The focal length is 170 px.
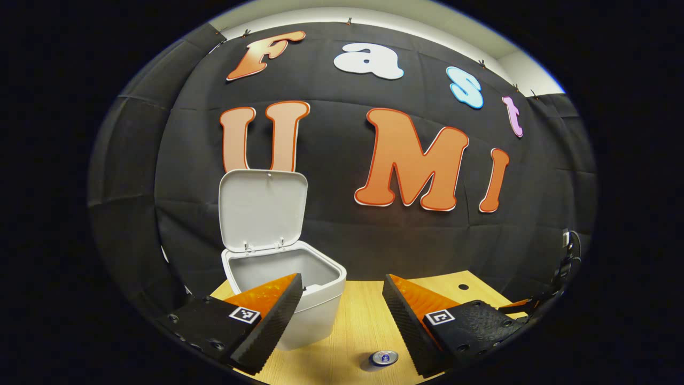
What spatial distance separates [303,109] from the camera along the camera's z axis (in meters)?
0.391

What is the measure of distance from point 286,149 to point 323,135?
0.355 feet

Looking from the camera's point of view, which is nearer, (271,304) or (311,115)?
(271,304)

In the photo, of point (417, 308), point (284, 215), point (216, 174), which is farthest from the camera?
point (216, 174)

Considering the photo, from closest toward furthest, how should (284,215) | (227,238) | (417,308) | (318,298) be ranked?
(417,308) → (318,298) → (227,238) → (284,215)

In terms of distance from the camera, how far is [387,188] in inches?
18.99

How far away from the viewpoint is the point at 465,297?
464 millimetres

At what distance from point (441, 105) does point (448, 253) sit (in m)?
0.658

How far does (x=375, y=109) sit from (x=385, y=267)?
619 mm

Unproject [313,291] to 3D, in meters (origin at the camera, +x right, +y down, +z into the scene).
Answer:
(-0.047, 0.175, 0.242)

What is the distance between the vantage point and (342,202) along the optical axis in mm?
496

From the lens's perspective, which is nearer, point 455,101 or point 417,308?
point 417,308

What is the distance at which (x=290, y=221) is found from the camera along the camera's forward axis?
1.361ft

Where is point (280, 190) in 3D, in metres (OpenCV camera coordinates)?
(-0.141, -0.021, 0.371)

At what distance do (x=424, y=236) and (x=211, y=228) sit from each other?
784 mm

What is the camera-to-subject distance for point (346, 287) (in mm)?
625

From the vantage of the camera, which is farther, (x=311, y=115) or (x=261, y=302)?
(x=311, y=115)

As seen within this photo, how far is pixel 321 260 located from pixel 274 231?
138 mm

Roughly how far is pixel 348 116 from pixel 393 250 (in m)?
0.518

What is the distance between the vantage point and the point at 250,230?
341mm

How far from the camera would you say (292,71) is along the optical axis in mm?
385

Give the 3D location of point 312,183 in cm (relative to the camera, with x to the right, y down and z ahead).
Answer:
(-8.5, -4.7, 47.4)

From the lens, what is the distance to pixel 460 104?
16.42 inches
